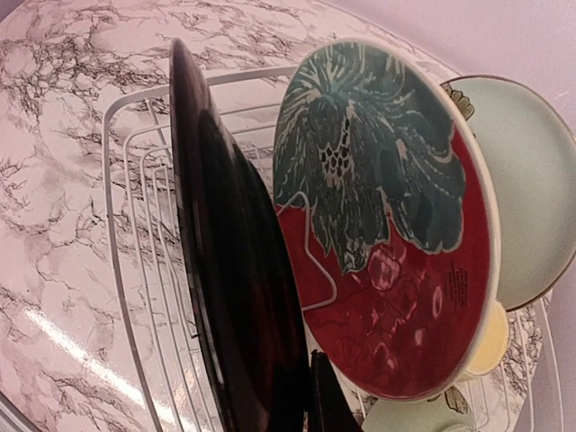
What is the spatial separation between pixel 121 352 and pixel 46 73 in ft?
1.305

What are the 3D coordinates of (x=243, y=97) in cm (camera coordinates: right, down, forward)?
(-4.4, -13.7, 34.7)

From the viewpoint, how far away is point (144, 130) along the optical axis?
1.046 feet

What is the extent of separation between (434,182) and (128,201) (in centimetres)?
28.0

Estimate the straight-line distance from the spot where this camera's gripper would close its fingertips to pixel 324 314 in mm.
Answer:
135

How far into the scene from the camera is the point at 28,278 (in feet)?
0.818

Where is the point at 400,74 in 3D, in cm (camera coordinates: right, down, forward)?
(4.9, -5.7, 11.2)

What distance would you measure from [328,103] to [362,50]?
59mm

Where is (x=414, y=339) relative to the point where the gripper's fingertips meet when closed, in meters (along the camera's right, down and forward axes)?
(0.064, 0.009, 0.039)

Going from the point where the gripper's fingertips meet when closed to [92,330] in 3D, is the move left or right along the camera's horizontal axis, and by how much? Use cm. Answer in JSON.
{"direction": "left", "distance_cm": 18.2}

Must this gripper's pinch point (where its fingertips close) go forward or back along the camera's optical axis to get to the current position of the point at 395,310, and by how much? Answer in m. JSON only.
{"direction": "forward", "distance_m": 0.060}

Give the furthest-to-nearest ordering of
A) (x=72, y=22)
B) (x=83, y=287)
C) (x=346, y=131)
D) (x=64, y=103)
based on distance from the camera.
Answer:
(x=72, y=22)
(x=64, y=103)
(x=83, y=287)
(x=346, y=131)

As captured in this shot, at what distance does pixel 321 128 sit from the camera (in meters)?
0.203

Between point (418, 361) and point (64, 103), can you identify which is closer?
point (418, 361)

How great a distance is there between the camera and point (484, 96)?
0.198 metres

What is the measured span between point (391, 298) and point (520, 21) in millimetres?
464

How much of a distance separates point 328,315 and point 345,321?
0.020 metres

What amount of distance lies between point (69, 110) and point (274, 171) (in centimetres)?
28.5

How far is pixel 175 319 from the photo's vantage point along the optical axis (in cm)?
26.2

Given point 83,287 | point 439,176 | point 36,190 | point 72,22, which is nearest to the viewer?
point 439,176

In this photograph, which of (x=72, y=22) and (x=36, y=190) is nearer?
(x=36, y=190)

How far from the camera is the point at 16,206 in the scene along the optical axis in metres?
0.270

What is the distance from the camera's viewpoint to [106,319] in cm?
25.2

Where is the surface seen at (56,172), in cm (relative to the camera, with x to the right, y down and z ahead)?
(-25.7, -4.7, 29.0)

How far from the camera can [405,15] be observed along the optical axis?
1.330ft

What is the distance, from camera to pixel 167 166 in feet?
1.014
